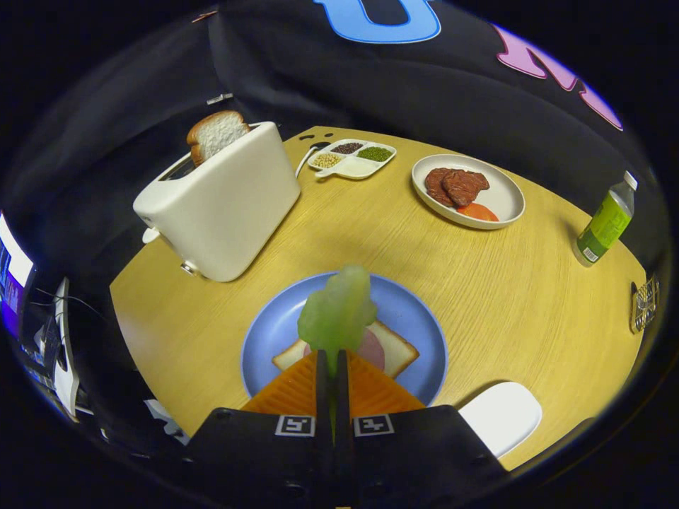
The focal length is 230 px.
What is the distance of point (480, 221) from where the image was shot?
28.3 centimetres

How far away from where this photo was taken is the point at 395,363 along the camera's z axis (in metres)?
0.188

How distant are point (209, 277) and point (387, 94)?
62.6 cm

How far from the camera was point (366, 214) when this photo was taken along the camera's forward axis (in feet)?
1.171

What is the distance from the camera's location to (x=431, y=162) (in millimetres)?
392

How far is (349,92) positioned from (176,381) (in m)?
0.838

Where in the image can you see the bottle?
[607, 220]

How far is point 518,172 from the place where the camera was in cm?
40.9

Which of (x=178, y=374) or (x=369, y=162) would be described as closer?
(x=178, y=374)

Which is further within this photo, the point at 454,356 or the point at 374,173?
the point at 374,173

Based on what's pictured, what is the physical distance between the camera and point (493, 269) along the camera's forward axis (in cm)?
25.9

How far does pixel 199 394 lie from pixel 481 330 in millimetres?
358

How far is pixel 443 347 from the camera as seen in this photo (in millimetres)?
186

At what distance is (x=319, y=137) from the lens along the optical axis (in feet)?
1.932

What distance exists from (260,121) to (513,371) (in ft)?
3.664

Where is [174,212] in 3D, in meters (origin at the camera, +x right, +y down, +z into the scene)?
(-0.166, -0.051, 0.188)

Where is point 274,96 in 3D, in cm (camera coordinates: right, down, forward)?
(-23.3, -67.8, 64.1)

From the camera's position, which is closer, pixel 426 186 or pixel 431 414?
pixel 431 414
